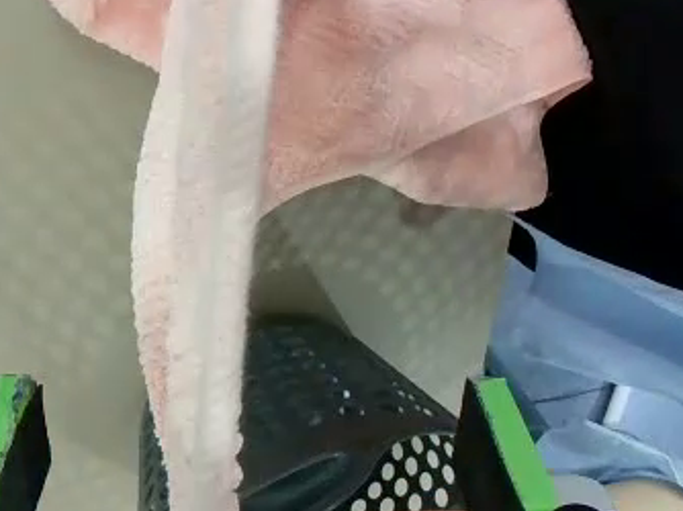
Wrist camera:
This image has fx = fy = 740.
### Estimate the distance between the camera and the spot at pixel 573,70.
51.3cm, roughly.

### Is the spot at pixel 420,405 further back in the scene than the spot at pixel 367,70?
no

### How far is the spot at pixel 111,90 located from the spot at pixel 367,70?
16.8cm or so.

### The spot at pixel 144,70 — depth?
I'd say 44.7cm.

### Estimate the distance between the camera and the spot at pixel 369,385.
42.1cm or so.

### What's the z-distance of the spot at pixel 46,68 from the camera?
It's 42.4cm away.

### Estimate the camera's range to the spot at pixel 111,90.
It's 44.4cm away.

